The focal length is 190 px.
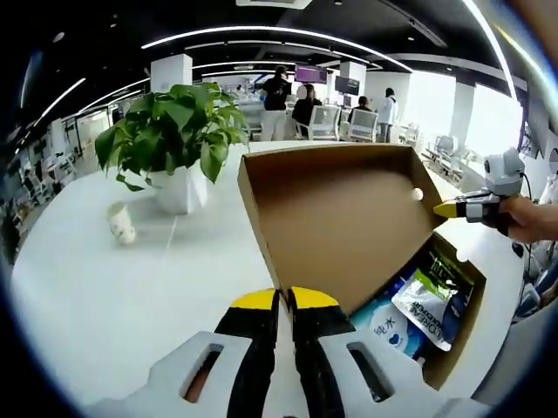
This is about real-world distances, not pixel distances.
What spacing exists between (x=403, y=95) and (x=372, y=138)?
3092 millimetres

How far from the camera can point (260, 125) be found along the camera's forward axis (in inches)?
109.91

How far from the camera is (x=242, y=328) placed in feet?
0.217

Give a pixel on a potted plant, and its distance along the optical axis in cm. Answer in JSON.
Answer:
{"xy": [179, 139], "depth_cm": 27.7}

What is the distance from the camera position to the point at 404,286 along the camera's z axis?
0.639 feet

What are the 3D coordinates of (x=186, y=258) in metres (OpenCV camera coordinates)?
(-0.187, 0.094, 0.302)

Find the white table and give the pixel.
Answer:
(113, 287)

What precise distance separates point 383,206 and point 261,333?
207mm

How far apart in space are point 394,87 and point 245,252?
653.5 cm

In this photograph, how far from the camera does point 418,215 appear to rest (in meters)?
0.238

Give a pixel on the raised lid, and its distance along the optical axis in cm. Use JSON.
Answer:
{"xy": [349, 218], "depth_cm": 18.6}

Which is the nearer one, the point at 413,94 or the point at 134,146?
the point at 134,146

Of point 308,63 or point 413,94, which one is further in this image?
point 308,63

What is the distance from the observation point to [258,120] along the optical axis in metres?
2.765

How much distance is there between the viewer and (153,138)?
0.238 m

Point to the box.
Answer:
(453, 335)

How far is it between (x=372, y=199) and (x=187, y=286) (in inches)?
12.09

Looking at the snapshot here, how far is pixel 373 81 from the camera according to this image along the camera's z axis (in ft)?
15.960

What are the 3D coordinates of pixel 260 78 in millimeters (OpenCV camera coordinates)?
(-886, -4514, 5262)

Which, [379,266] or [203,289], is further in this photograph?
[203,289]

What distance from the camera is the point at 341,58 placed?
4668 millimetres
